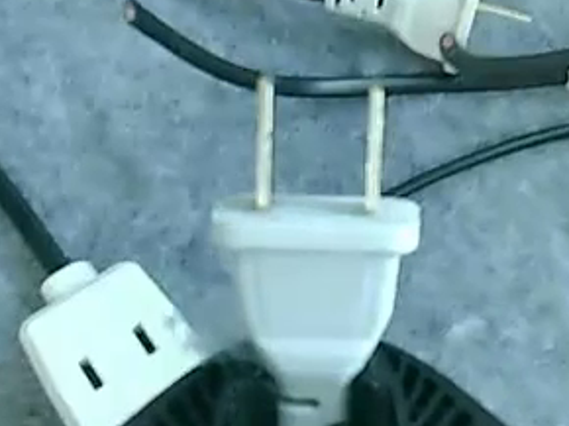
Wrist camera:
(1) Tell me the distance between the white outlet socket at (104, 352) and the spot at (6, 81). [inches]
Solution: My estimate is 3 in.
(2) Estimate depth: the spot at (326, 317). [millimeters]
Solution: That's 119 mm.
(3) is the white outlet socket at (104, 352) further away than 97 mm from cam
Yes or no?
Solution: Yes.
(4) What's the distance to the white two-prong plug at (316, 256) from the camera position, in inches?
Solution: The depth is 5 in.
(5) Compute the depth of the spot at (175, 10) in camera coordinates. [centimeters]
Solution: Around 24 cm.
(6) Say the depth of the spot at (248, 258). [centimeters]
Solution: The camera is 12 cm from the spot at (248, 258).
